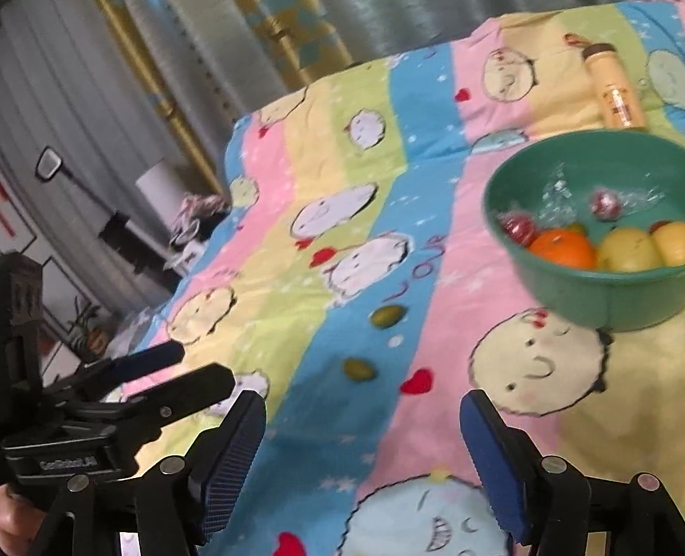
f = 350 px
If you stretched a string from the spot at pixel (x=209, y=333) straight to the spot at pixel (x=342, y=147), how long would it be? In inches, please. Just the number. 16.5
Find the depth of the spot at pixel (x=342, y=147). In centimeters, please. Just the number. 65.4
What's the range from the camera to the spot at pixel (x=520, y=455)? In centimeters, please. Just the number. 7.1
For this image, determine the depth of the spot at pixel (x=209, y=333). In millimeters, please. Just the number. 484
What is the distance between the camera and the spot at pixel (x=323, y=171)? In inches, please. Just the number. 27.2
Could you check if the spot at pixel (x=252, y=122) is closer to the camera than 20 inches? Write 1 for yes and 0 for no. 0
